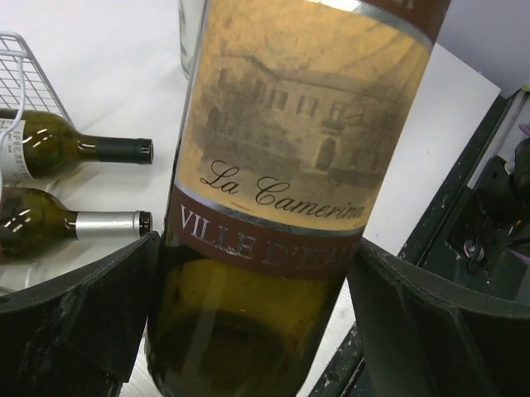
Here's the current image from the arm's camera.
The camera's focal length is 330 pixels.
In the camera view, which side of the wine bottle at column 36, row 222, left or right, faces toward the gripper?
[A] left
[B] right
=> B
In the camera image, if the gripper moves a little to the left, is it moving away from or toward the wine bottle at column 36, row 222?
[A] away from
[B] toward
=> B
